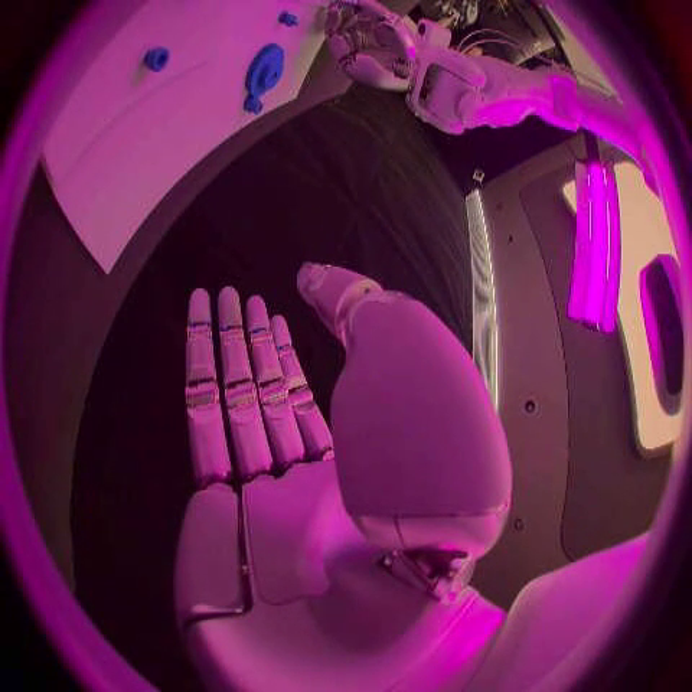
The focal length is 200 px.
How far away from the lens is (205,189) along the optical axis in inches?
8.06

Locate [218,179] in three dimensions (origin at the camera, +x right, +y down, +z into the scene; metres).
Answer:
(-0.182, -0.200, 0.215)

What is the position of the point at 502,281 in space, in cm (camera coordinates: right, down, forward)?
(180.2, -57.9, 167.9)

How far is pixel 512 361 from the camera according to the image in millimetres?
1396

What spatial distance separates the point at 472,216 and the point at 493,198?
1.369 feet

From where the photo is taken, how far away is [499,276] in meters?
1.729

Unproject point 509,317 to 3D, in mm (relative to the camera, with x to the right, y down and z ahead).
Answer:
(1716, -235, 1528)

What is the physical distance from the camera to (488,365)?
5.167 feet

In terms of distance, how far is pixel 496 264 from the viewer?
1792 millimetres

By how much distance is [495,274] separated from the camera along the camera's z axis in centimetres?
178.7

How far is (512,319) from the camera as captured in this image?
149.5cm

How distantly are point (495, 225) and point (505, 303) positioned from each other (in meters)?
0.996

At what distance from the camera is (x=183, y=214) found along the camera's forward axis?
7.37 inches

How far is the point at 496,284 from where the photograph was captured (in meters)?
1.746
